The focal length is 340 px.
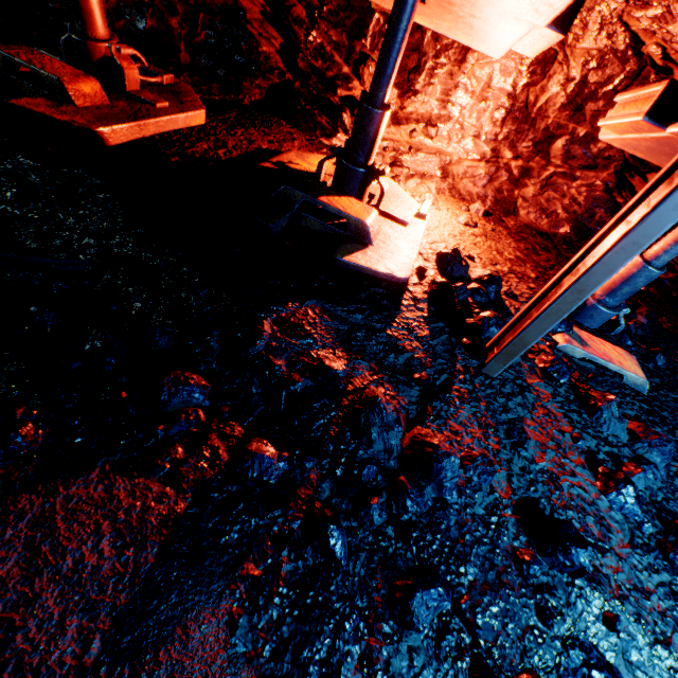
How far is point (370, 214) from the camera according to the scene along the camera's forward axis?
2830 mm

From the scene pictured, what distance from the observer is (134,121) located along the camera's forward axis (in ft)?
9.80

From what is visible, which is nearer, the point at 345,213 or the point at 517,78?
the point at 345,213

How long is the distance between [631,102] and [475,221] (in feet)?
6.22

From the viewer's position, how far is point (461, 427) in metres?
2.01

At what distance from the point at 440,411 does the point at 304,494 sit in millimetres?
961

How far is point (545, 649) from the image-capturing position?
1.40 meters

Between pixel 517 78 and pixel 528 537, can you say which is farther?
pixel 517 78

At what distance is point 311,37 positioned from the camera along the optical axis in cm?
434

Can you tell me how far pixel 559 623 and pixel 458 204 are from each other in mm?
4414

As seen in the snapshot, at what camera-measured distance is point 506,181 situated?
15.4ft

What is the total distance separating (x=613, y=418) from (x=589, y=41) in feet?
12.4

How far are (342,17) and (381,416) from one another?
486cm

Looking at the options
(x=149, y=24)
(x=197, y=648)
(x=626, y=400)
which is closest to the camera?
(x=197, y=648)

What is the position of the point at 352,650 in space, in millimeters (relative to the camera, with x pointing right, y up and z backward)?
(48, -1126, -1224)

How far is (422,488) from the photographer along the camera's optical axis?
1.64m

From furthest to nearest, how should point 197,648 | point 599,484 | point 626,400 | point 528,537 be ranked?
point 626,400, point 599,484, point 528,537, point 197,648

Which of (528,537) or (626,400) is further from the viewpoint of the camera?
(626,400)

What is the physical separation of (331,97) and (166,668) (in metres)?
5.55

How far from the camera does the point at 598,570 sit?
5.50 ft

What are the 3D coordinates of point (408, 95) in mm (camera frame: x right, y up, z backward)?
(884, 3096, -4316)

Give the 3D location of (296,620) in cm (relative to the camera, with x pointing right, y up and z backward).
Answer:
(-16, -102, -123)

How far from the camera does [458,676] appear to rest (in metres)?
1.27
